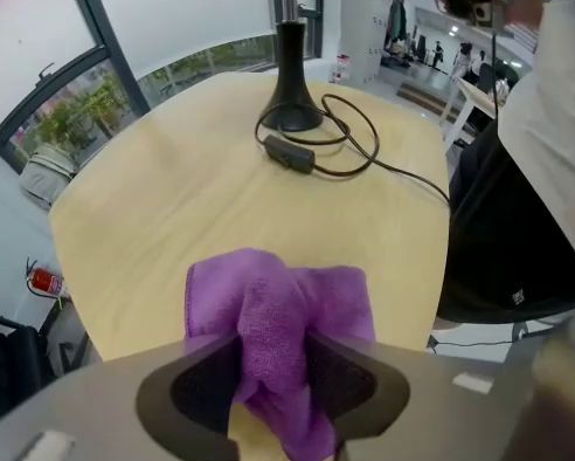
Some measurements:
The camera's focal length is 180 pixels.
> Compute the depth of the table at pixel [189, 179] in camera coordinates.
Approximately 7.1in.
> Compute the depth of the spot at [411, 265] in camera coordinates.
Approximately 5.2in.
> Compute the depth of the spot at [215, 214] in camera coordinates.
Approximately 6.1in.
> Compute the depth of the spot at [236, 194] in camera coordinates.
Approximately 6.6in.
> Compute the depth of the spot at [279, 197] in camera coordinates.
Approximately 6.5in.
> Compute the depth of the spot at [305, 143] in camera coordinates.
Approximately 8.0in.
> camera to the spot at [151, 320] distance pls
The depth is 4.2in.
> Measure how far the table at pixel [189, 179] and the spot at [411, 265] are from each other.
Close to 9.3in.
